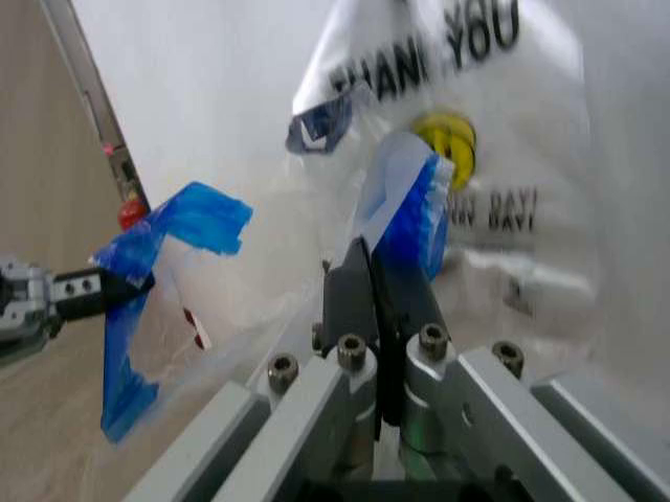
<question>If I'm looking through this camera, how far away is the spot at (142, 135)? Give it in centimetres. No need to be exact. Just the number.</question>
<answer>81</answer>
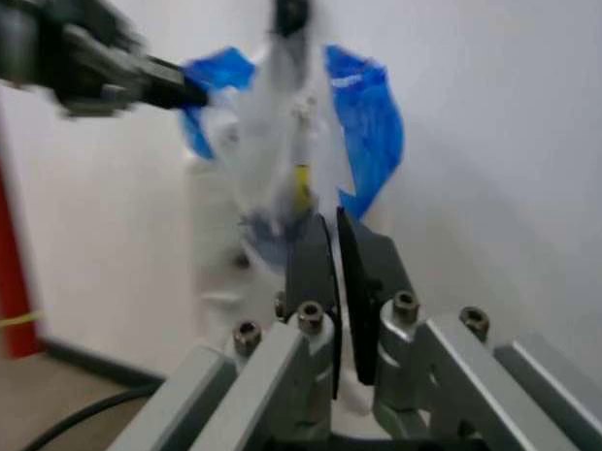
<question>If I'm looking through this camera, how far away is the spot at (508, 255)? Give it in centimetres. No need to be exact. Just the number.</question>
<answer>42</answer>
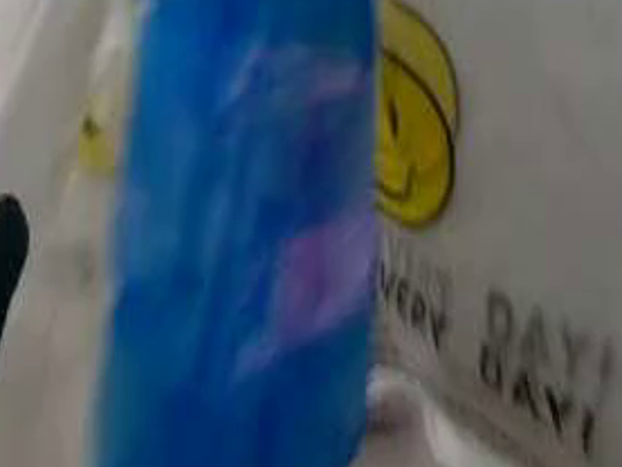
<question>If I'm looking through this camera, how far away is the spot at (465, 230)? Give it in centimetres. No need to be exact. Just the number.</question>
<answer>25</answer>
